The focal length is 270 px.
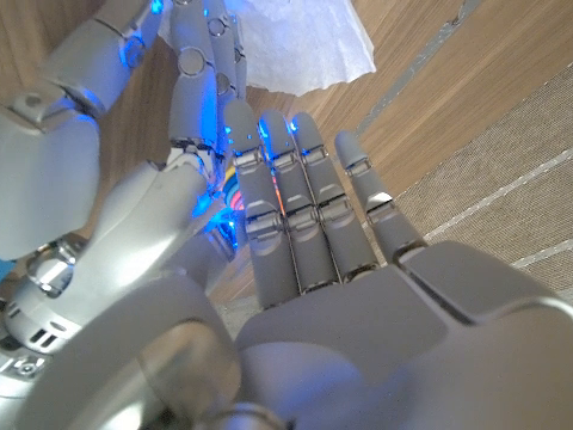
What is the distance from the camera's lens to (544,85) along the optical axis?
37.5 cm

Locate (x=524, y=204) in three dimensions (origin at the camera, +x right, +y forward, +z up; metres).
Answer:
(0.382, 0.401, 0.015)

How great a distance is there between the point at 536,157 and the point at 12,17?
0.583 m

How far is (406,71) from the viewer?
27.1 cm

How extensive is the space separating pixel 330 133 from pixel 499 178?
0.327 m

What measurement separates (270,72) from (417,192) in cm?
43.7

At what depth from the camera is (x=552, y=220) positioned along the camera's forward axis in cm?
37.5

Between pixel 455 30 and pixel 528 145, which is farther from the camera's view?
pixel 528 145

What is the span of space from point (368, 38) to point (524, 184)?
0.368 metres

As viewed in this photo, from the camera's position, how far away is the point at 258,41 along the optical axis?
20.3 centimetres

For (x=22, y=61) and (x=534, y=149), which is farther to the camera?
(x=534, y=149)

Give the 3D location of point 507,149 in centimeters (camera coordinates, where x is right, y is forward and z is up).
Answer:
(36.6, 41.7, 9.9)

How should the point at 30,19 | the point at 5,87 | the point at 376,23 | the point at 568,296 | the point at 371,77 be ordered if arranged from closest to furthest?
the point at 30,19, the point at 5,87, the point at 376,23, the point at 371,77, the point at 568,296

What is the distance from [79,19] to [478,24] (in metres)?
0.322

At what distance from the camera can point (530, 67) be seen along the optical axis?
1.073 feet

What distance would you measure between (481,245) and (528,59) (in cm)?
27.1

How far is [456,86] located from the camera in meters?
0.317

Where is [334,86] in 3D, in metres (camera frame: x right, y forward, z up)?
(0.048, 0.262, 0.115)

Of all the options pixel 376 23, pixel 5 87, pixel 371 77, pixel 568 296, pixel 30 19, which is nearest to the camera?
pixel 30 19

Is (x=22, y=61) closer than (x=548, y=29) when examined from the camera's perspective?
Yes

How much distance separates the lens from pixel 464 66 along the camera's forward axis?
29.0cm

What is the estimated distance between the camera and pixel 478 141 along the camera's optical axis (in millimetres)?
451

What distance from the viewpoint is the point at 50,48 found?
17.8 cm
